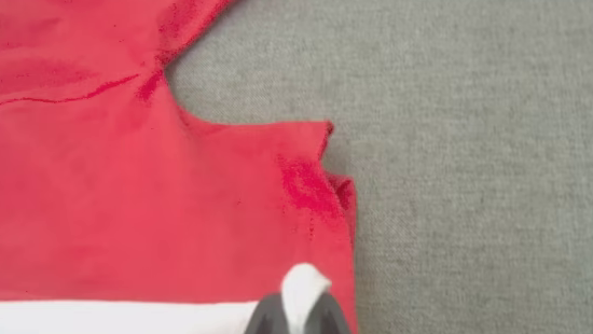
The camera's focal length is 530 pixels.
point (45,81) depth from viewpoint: 0.270 m.
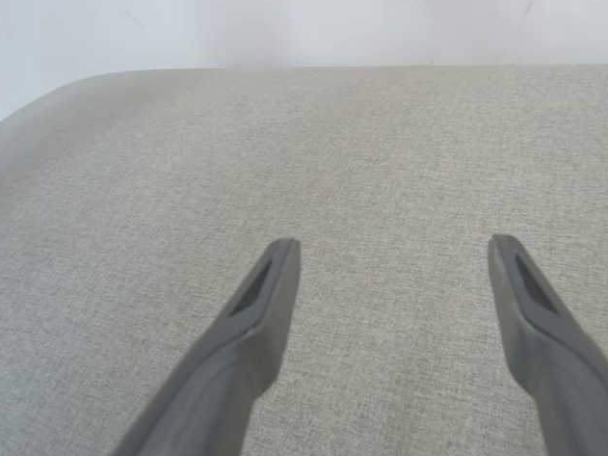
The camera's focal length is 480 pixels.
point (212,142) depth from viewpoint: 0.398 m.
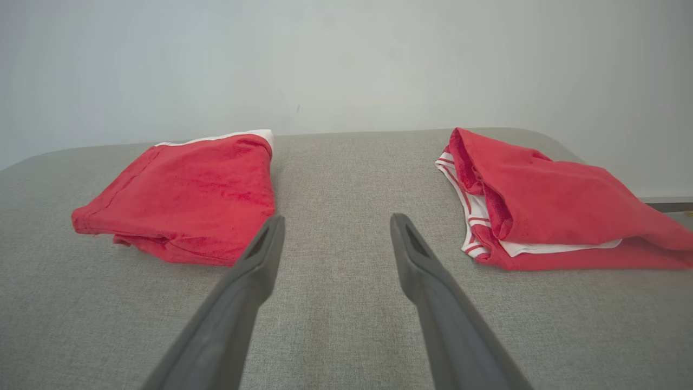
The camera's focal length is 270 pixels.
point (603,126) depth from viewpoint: 0.595 m.
